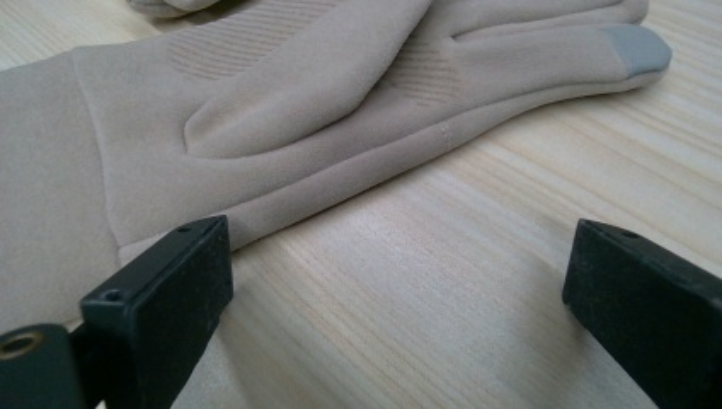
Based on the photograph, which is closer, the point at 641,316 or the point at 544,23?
the point at 641,316

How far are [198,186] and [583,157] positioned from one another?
0.119 metres

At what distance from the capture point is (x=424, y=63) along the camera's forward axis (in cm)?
12.3

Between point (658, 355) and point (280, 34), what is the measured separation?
132 mm

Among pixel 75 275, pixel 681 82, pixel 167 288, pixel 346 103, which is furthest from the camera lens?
pixel 681 82

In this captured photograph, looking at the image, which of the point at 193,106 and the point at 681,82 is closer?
the point at 193,106

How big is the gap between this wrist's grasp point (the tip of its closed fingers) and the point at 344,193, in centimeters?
1.7

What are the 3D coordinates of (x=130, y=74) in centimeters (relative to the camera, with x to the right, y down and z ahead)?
(-7.3, -4.1, 11.7)

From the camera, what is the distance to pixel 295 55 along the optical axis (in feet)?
0.369

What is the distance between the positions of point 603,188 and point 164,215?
12.9 centimetres

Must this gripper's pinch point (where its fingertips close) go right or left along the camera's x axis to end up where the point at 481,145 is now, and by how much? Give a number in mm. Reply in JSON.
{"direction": "right", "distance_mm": 32}

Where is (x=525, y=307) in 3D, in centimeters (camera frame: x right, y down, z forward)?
(4.5, 2.8, 10.1)

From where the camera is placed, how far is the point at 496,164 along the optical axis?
122mm

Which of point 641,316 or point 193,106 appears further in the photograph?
point 193,106

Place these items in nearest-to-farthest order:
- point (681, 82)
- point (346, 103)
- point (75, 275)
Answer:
point (75, 275) < point (346, 103) < point (681, 82)

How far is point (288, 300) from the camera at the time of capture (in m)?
0.101

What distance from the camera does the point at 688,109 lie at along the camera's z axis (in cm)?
13.1

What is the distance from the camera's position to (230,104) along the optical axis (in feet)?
0.332

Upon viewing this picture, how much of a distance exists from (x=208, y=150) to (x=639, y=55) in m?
0.130

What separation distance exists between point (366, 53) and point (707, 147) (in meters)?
0.119

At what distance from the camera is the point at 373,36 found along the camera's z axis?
100mm

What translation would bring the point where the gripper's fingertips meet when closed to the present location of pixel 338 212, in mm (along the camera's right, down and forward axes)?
(-16, -4, 2)

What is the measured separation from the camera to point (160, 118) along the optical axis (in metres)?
0.104

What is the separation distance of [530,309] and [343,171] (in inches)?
2.57

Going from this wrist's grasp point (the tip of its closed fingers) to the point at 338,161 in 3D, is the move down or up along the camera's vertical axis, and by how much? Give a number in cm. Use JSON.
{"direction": "up", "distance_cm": 1.9}

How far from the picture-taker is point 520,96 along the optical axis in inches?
4.92

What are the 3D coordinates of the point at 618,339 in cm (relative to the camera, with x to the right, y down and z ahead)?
(5.0, 2.6, 7.1)
